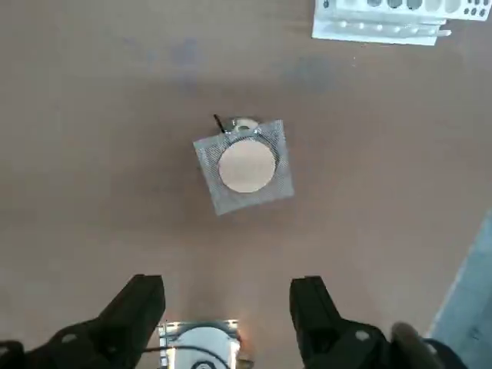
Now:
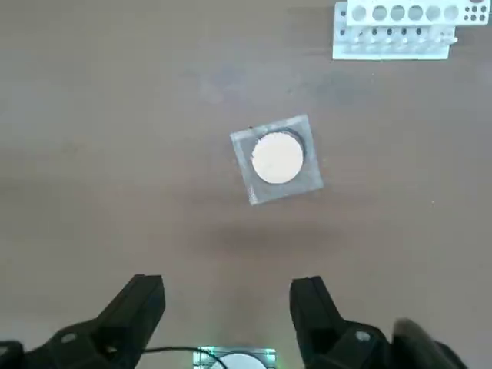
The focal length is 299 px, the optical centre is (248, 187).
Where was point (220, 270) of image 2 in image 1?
[183, 257]
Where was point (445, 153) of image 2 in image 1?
[414, 145]
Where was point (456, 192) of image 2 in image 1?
[417, 182]
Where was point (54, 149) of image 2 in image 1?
out of view
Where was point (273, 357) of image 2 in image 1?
[235, 325]
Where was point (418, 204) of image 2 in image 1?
[381, 193]
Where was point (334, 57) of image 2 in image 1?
[314, 35]
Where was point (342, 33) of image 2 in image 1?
[326, 5]
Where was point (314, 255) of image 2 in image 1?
[278, 241]
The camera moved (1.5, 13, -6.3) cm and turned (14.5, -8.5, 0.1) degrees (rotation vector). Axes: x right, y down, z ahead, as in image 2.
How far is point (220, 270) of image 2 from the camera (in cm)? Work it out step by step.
Match in image 1: (183, 257)
Lens distortion: small
Without the rotation = (183, 257) rotated by (-14.5, 8.5, -0.1) degrees = (225, 341)
Shift in y = 341 - 270 = 71 px
Pixels from centre = 341 - 187 = 154 px
Depth = (focal length × move down - pixels from centre × move ahead) / shift = (299 × 13 - 154 × (-6.3)) / 71 = (3887 - (-970.2)) / 71 = 4857.2 / 71 = 68.4 cm
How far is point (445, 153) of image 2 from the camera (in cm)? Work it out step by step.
Match in image 1: (414, 145)
Lens distortion: small
Without the rotation = (414, 145) rotated by (-14.5, 8.5, -0.1) degrees = (477, 220)
Shift in y = 220 - 153 = 67 px
Pixels from centre = 220 - 187 = 33 px
Depth = (focal length × move down - pixels from centre × move ahead) / shift = (299 × 13 - 33 × (-6.3)) / 67 = (3887 - (-207.9)) / 67 = 4094.9 / 67 = 61.1 cm
